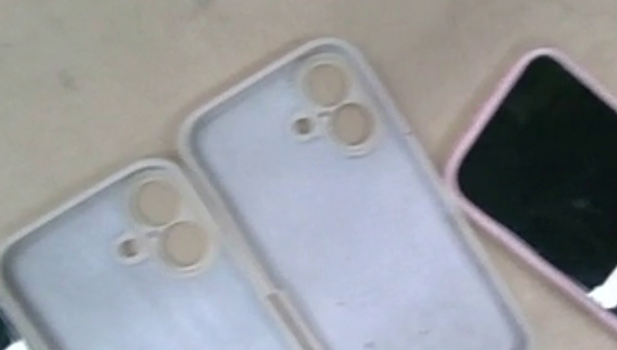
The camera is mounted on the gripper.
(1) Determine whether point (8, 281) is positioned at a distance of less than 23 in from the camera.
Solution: Yes.
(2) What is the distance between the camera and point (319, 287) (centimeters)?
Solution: Approximately 30.0 cm.
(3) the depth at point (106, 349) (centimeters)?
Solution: Around 29.1 cm.
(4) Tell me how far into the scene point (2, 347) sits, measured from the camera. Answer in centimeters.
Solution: Around 28.3 cm.
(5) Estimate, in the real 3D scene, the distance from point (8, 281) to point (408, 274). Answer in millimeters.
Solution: Close to 143 mm.
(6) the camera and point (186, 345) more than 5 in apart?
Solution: Yes.
